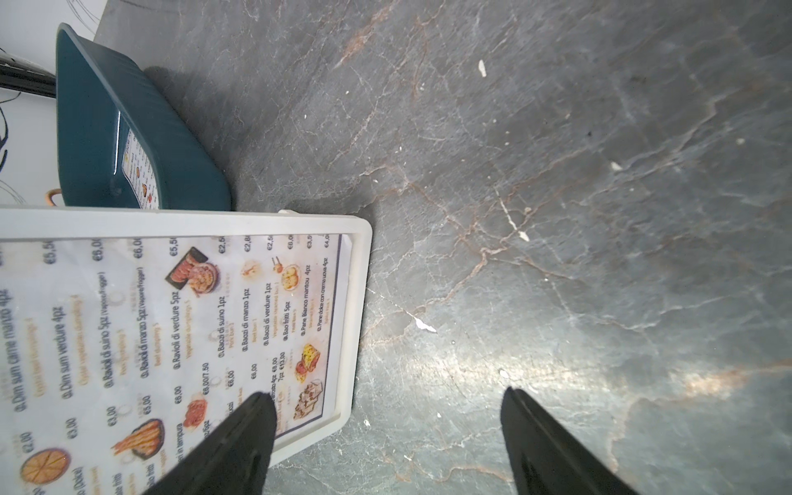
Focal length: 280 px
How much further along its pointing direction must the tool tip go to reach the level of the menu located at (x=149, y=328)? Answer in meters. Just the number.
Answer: 0.037
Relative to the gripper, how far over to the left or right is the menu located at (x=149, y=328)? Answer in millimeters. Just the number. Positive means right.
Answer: -113
